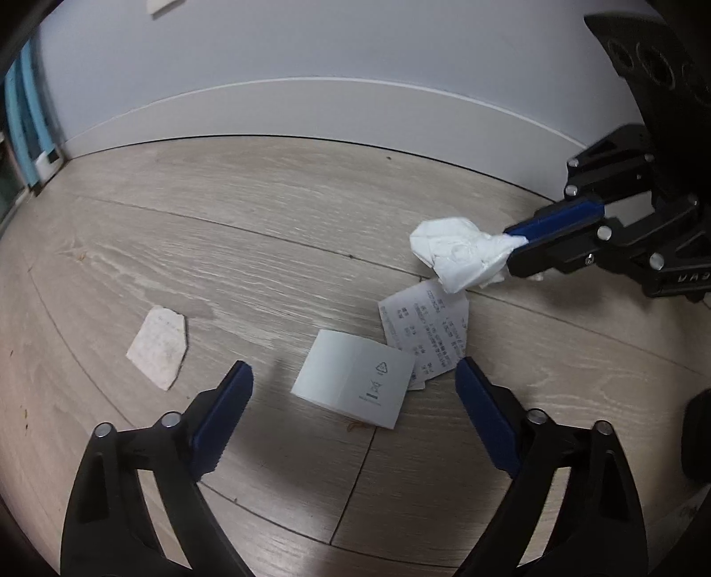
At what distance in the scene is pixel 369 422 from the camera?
0.12 meters

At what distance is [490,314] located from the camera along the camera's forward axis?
0.16 metres

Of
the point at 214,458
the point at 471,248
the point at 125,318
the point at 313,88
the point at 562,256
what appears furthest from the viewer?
the point at 313,88

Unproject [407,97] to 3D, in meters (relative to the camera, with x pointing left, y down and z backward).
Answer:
(-0.048, -0.171, -0.199)

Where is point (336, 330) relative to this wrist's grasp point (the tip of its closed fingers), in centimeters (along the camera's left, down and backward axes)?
(1.0, -1.1, -2.4)

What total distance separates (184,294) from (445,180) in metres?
0.24

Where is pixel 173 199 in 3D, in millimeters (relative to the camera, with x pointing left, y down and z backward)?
(189, -93, -232)

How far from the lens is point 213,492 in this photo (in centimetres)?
9.8

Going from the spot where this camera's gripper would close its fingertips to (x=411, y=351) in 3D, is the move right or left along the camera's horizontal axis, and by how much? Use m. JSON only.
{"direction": "right", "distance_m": 0.032}

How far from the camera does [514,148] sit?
199 millimetres

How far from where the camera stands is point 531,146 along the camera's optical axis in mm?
186

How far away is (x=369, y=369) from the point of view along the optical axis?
13.5 centimetres

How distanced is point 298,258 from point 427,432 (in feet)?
0.44

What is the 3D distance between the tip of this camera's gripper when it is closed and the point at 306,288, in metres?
0.06

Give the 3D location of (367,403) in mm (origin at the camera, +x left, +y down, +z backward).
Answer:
(-7, 57, -125)

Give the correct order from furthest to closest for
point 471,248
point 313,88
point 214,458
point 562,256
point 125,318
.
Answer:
point 313,88
point 125,318
point 471,248
point 562,256
point 214,458

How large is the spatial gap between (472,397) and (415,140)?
0.795 ft

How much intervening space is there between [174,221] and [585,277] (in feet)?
1.24

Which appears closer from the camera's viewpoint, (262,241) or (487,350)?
(487,350)

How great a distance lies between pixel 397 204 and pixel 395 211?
0.01 metres

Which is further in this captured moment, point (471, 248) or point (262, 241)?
point (262, 241)

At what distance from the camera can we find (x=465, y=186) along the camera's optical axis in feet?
0.77

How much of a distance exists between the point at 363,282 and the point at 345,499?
12.6 centimetres

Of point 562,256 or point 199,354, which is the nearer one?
point 562,256

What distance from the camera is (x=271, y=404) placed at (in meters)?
0.13

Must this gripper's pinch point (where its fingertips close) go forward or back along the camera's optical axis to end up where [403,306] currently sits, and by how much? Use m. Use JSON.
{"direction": "forward", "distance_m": 0.030}

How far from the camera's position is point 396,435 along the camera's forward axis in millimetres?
121
